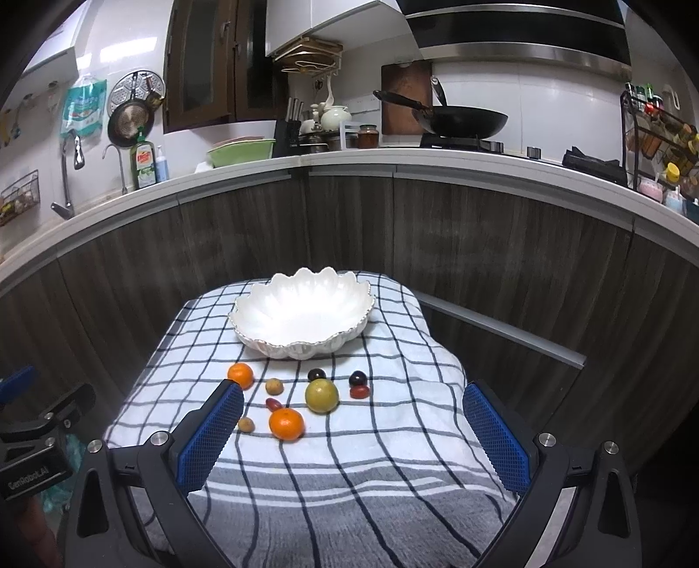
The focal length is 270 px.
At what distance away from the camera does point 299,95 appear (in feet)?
3.948

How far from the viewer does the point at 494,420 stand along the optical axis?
0.079m

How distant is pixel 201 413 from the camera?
3.07 inches

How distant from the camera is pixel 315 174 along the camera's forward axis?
82.0cm

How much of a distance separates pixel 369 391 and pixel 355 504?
175 mm

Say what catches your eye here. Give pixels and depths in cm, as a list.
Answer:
- glossy dark red oblong fruit (273,403): 35.4 cm
- yellow-green round fruit (322,395): 34.2 cm

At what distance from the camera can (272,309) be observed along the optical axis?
57.8 centimetres

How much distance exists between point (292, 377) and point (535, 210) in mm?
557

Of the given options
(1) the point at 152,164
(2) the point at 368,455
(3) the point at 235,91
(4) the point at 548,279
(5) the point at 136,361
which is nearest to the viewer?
(2) the point at 368,455

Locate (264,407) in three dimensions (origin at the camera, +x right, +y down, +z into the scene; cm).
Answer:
(-13.2, 15.9, 36.2)

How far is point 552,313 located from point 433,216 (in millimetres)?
367

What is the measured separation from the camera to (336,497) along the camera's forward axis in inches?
9.40

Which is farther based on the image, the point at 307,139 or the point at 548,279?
the point at 307,139

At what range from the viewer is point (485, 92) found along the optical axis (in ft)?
2.424

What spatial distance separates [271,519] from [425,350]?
1.164 ft

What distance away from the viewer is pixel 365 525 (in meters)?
0.195

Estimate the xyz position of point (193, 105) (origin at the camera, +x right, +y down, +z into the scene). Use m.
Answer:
(-0.754, -0.919, 0.848)

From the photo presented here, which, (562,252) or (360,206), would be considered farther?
(360,206)
